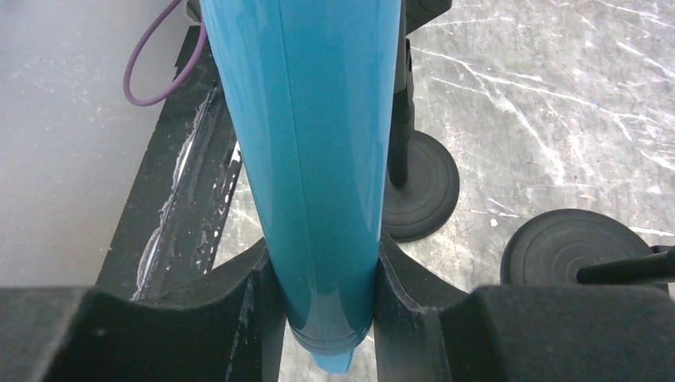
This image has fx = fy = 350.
* **Euclidean distance the surface at 154,348 to the surface at 488,29:** 42cm
* **foreground pick, the surface at 366,366 vs the surface at 150,177:** The surface at 366,366
* **farther from viewpoint the surface at 325,187 vs the surface at 600,207:** The surface at 600,207
* **camera-to-surface at 488,29 distance:** 37cm
* **closest between the surface at 564,272 and the surface at 154,348:** The surface at 154,348
